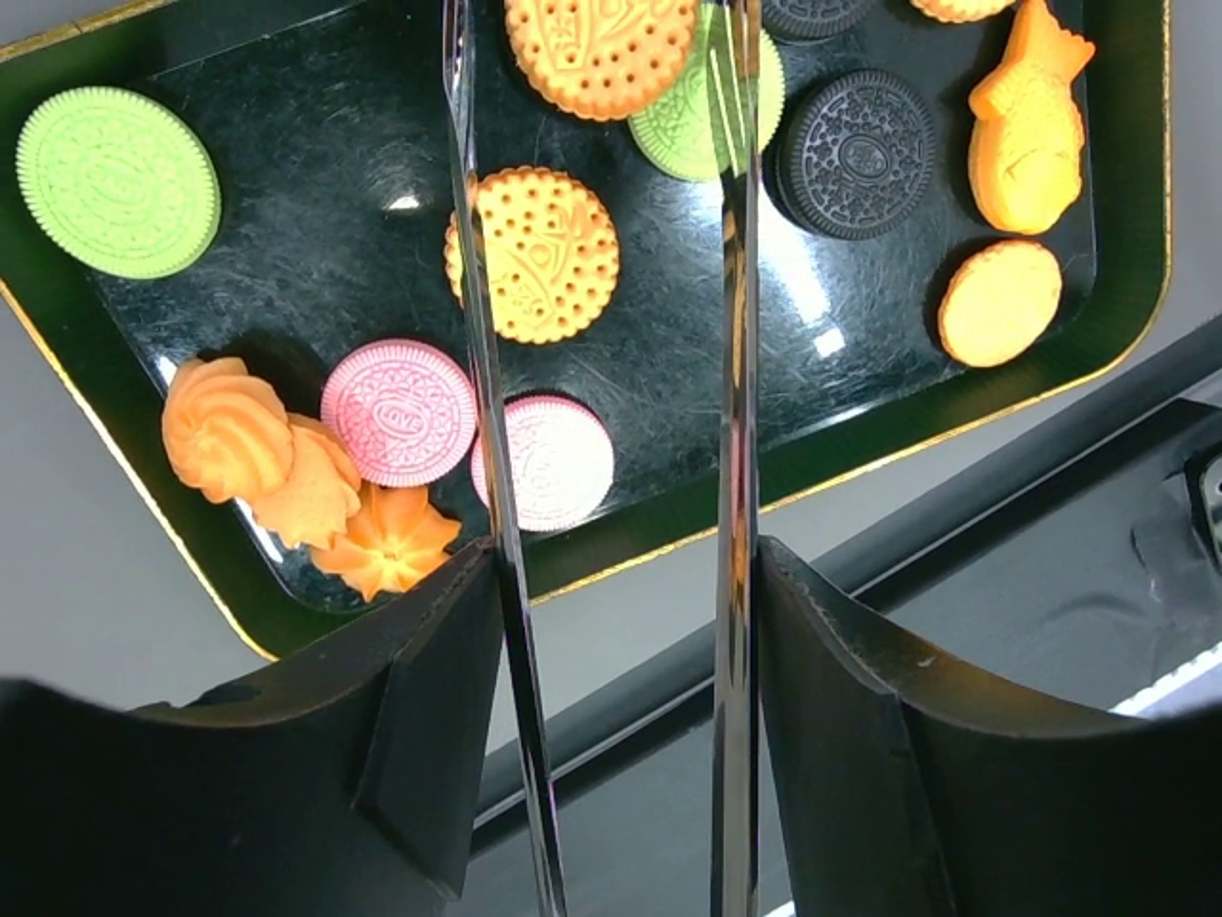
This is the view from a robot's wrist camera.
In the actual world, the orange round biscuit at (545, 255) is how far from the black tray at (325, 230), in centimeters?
6.1

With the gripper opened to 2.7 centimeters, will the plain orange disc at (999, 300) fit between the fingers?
no

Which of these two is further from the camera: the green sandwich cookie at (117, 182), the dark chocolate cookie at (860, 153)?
dark chocolate cookie

